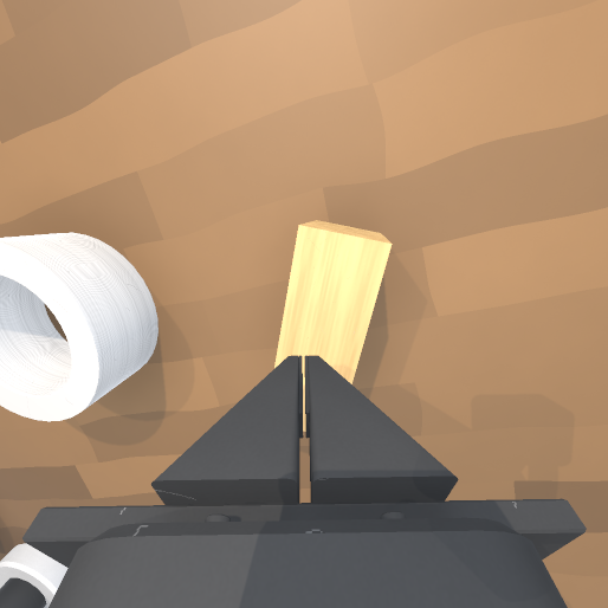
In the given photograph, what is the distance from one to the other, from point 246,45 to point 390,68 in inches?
2.77

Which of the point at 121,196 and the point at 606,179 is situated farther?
the point at 121,196

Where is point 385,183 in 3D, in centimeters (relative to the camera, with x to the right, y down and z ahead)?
(4.2, -6.2, 14.2)

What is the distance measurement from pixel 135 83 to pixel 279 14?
0.273 feet

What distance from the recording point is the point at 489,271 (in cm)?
14.6

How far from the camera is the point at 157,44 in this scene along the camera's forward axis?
0.140m

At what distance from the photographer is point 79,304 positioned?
14.3 centimetres

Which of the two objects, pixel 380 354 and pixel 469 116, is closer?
pixel 469 116

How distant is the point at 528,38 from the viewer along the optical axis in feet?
0.377

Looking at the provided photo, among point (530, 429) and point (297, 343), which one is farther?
point (530, 429)

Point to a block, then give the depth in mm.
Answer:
(331,295), 113 mm

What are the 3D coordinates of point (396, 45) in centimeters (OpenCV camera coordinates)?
(4.2, -11.6, 12.3)

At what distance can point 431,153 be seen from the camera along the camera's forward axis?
0.440ft

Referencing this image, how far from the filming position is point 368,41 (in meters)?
0.125

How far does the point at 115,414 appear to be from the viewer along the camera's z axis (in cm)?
23.1

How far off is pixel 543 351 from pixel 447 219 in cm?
9.2

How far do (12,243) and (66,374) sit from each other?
9.4 cm

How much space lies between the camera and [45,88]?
0.515 ft
